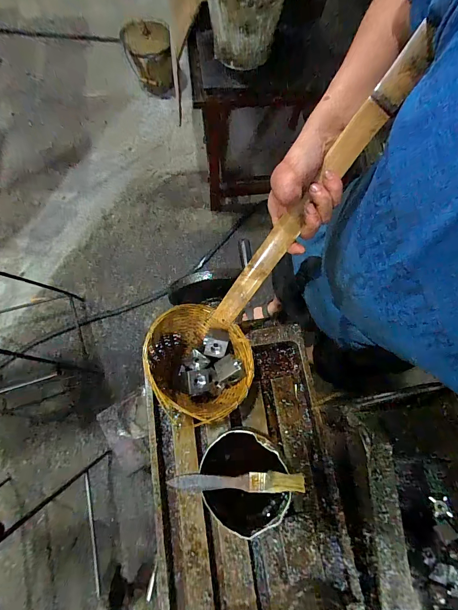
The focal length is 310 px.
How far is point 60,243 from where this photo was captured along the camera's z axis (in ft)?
4.723

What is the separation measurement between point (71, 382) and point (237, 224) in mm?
959

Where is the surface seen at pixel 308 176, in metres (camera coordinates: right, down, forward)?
(0.082, -0.132, 0.313)

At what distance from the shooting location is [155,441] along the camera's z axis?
1.363 ft

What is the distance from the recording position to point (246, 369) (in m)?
0.407

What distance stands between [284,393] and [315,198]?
26.6 centimetres

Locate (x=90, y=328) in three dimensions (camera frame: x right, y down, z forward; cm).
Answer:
(-57.6, 9.7, 129.2)

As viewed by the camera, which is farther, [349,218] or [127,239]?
[127,239]

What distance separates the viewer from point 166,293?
138.9 centimetres

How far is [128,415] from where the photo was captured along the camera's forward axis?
3.428 feet

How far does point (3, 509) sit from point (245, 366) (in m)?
1.277

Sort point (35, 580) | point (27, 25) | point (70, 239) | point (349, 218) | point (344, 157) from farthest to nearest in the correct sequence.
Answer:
point (27, 25) > point (70, 239) > point (35, 580) > point (349, 218) > point (344, 157)

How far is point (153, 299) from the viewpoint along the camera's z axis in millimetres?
1392

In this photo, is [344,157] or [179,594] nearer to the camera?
[344,157]

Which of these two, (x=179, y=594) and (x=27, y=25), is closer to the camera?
(x=179, y=594)

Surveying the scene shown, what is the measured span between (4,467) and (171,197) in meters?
1.331

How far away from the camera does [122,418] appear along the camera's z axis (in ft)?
3.472

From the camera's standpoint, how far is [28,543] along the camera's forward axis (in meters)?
1.138

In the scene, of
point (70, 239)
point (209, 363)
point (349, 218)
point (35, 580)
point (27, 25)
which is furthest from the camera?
point (27, 25)

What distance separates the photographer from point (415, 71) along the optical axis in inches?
11.04

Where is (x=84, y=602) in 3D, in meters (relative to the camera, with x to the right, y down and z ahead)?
(-0.517, 1.068, 1.119)

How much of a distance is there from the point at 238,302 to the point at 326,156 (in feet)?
0.641

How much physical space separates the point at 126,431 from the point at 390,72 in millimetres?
1116
